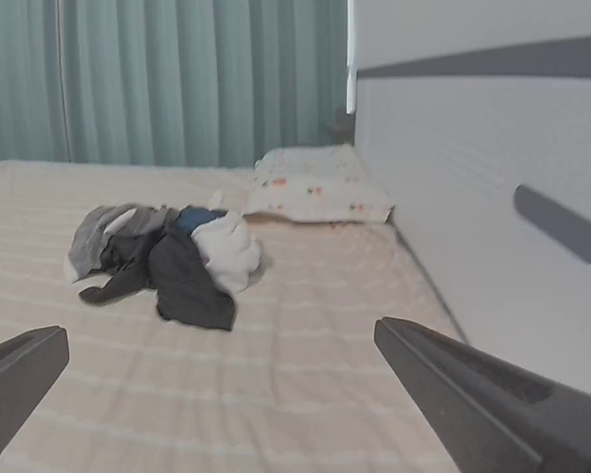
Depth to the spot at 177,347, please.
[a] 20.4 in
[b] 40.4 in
a
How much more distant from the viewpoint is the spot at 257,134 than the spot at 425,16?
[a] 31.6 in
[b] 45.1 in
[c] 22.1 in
b
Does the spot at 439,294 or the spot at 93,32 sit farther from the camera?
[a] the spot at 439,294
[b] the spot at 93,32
b
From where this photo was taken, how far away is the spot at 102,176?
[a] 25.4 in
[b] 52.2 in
b
